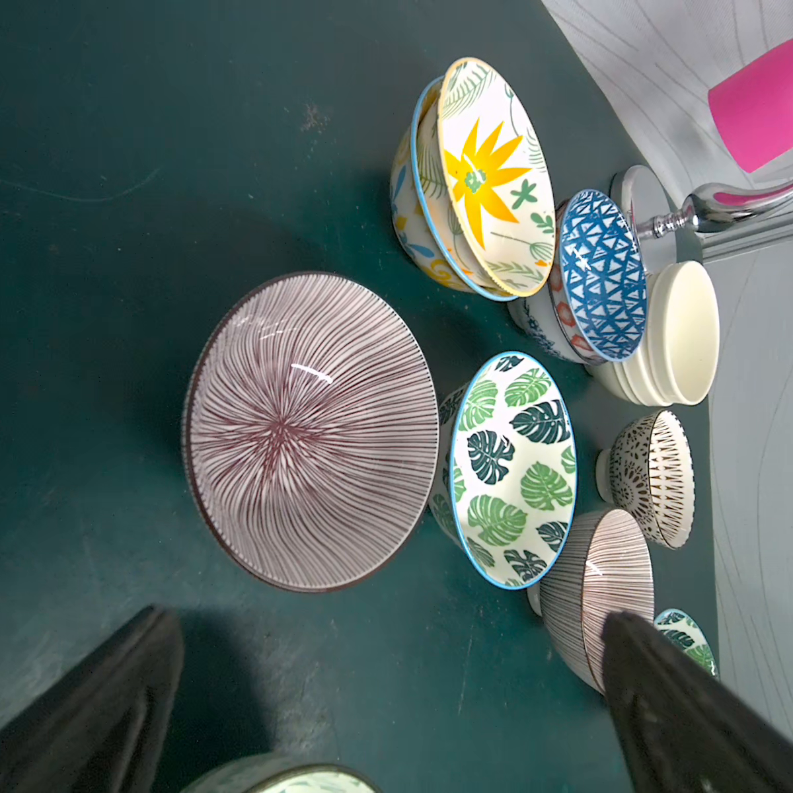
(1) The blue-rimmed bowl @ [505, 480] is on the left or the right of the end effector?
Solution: right
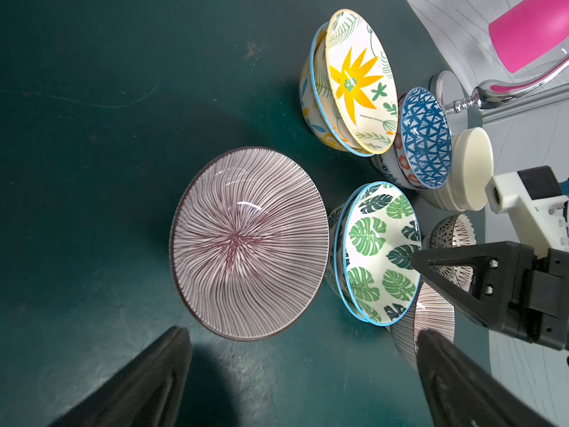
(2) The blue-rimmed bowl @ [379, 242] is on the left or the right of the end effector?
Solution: right
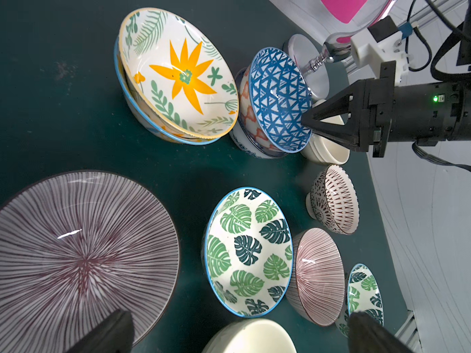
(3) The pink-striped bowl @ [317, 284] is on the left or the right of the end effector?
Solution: right
